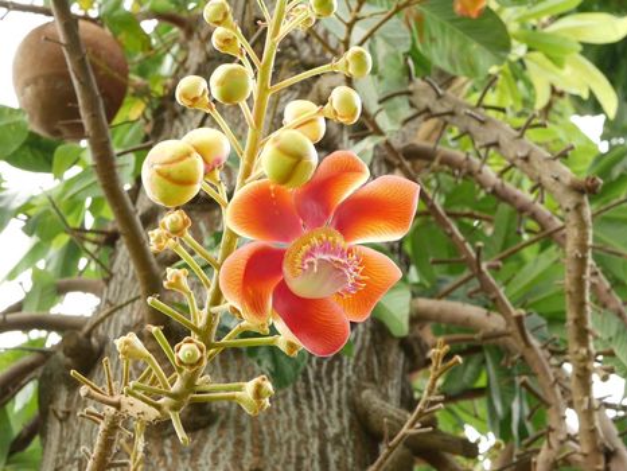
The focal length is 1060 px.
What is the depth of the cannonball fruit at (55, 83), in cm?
165.2
